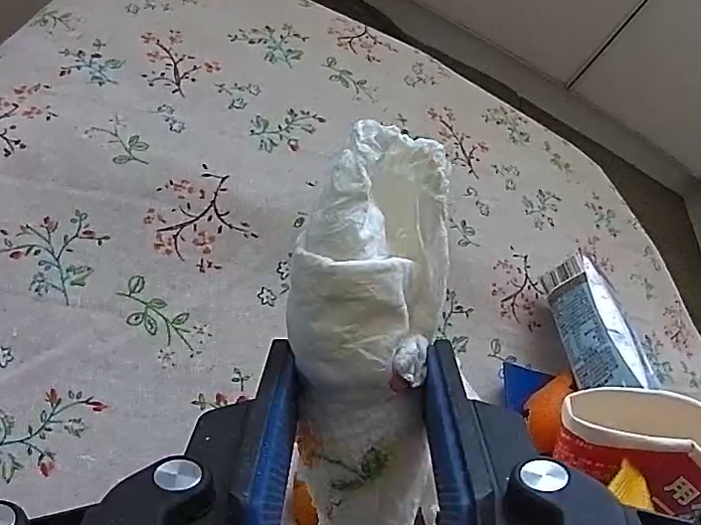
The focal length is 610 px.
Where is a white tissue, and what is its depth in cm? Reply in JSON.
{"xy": [367, 284], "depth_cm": 10.6}
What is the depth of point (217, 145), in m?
0.319
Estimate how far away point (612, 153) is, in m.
1.175
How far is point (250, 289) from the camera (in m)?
0.285
